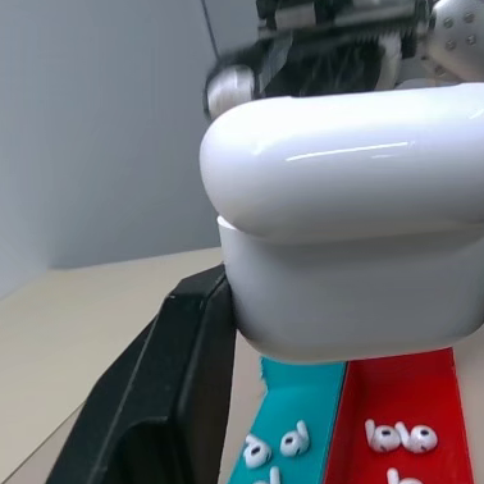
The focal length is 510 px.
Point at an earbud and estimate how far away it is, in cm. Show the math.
Location: (296, 441)
Edges: (283, 454), (306, 431)
Apparent size = √((306 - 283)² + (454 - 431)²) = 33 px
Real size ≈ 2.1 cm
Depth = focal length × real size / apparent size = 510 × 2.1 / 33 = 32.5 cm
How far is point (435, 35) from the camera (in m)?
0.286
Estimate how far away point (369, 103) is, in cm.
7.3
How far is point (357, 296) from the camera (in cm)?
8.8
